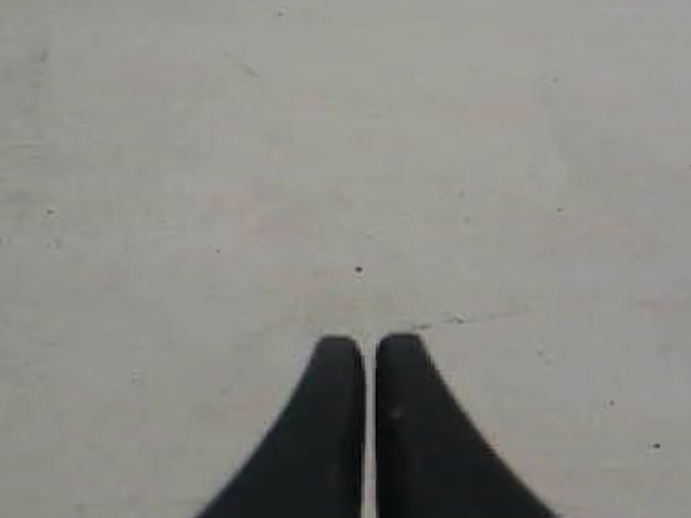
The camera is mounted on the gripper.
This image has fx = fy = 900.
Query: what is the distance from camera to the spot at pixel column 451, row 68 minus the distance to the spot at pixel column 208, row 180
Tell me briefly.
Result: 8.2 cm, approximately.
Query: Work out how far the spot at pixel column 19, row 41 is from the camera's viewpoint. Tell me briefly.
Result: The spot at pixel column 19, row 41 sits about 49.0 cm away.
Query: Could you tell me how far apart the spot at pixel column 10, row 403 and the spot at pixel column 19, row 41 really are? Tell me briefly.
Result: Roughly 24.7 cm.
Query: What distance is there between the spot at pixel column 208, row 180 and the spot at pixel column 572, row 152? Tell me briefly.
Result: Just about 17.7 cm.
Query: Out of the spot at pixel column 572, row 152 and the spot at pixel column 589, row 442, which is closer in? Tell me briefly.
Result: The spot at pixel column 589, row 442 is closest.
Query: Depth to the spot at pixel column 30, row 363, please. Tell me briefly.
Result: It's about 33.3 cm away.
Query: What's the z-distance of the spot at pixel column 10, row 403 from the camera? Tell me briefly.
Result: Somewhere near 32.0 cm.
